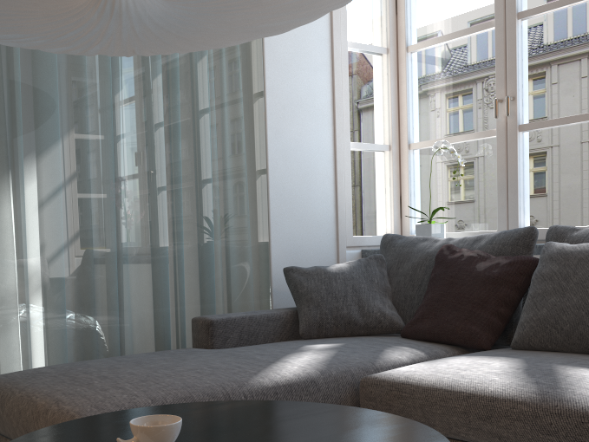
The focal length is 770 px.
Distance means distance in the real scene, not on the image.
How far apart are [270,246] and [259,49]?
95cm

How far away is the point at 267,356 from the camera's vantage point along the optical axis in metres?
2.74

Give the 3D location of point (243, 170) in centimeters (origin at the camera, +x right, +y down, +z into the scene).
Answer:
(-25, -24, 371)

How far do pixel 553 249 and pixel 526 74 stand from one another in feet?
122

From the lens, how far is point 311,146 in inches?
158

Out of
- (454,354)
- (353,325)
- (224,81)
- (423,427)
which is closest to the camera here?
(423,427)

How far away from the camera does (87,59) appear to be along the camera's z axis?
3.22 meters

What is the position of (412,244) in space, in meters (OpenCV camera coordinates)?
(0.54, 0.11, 3.56)

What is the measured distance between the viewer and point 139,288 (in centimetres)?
331

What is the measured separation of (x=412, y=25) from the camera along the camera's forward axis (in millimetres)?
40874

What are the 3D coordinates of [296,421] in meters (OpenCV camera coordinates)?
(0.00, 0.42, 1.56)

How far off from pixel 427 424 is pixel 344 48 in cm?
242

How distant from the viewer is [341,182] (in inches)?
162

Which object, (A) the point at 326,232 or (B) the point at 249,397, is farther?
(A) the point at 326,232

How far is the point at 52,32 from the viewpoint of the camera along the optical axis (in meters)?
2.13

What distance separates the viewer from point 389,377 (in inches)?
96.6

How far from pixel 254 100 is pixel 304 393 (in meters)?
1.80

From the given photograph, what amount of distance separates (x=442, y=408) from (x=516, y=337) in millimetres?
665

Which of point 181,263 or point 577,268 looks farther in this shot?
point 181,263

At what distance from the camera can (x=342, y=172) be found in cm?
412

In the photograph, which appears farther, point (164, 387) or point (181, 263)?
point (181, 263)

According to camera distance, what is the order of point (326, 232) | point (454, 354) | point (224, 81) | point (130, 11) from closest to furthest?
point (130, 11), point (454, 354), point (224, 81), point (326, 232)

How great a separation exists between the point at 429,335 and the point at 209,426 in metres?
1.66
